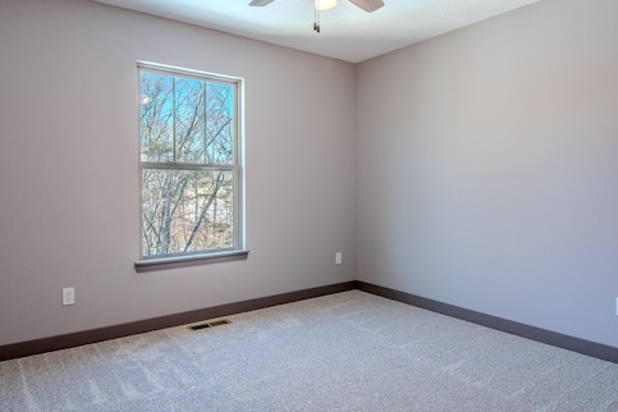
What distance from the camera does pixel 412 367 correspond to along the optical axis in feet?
9.25

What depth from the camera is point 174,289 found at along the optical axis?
12.1 ft

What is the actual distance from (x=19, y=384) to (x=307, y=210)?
2.75 m

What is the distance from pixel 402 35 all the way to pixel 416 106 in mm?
688

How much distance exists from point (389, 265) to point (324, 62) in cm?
229

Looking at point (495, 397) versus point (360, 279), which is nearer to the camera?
point (495, 397)

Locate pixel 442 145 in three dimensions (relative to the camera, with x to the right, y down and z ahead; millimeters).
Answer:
(1233, -565, 3931)

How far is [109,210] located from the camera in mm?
3355

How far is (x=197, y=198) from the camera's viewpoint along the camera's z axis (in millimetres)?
3888

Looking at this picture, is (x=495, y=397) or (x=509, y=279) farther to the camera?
(x=509, y=279)

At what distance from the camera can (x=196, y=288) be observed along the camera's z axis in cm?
381

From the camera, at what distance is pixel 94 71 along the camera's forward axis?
3237 millimetres

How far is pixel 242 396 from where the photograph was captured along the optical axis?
2.48 meters

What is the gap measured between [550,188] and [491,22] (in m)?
1.45

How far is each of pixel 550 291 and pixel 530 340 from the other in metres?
0.41

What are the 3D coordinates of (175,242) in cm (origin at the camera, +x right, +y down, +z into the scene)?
(-115, 31, 378)

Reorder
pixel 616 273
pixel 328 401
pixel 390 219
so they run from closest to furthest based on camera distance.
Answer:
pixel 328 401, pixel 616 273, pixel 390 219

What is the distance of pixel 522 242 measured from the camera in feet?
11.0

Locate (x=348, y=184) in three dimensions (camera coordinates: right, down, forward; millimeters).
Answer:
(455, -244, 4883)

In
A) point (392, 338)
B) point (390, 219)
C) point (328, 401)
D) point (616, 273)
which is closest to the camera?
point (328, 401)

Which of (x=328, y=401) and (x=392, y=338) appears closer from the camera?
(x=328, y=401)

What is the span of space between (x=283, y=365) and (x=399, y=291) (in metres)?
1.89

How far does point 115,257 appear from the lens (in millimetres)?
3400
